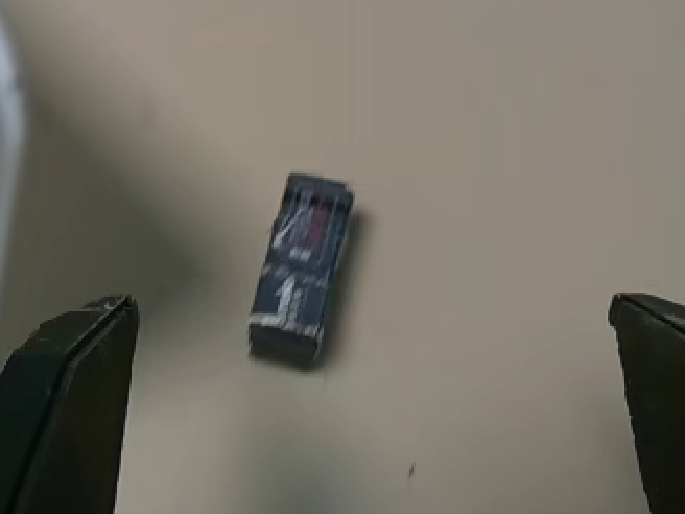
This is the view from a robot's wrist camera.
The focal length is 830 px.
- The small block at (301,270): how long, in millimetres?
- 43 mm.
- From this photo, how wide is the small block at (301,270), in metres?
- 0.016 m.
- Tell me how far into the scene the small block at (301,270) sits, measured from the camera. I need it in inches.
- 7.0 in.
